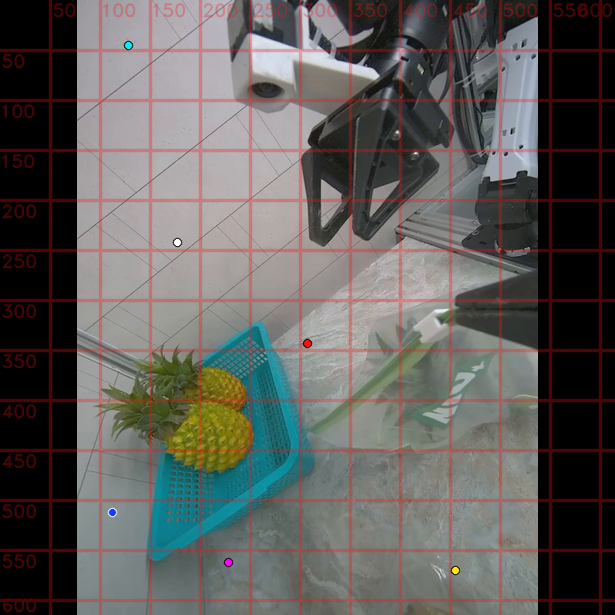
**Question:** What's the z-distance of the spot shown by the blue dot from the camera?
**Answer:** 40.1 centimetres

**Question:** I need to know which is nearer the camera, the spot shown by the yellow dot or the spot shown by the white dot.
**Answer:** The spot shown by the yellow dot

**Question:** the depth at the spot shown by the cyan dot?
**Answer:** 42.8 centimetres

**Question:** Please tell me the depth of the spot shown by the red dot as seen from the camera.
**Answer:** 62.1 centimetres

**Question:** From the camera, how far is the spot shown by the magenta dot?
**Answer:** 40.2 centimetres

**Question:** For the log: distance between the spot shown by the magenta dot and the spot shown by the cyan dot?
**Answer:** 83.3 centimetres

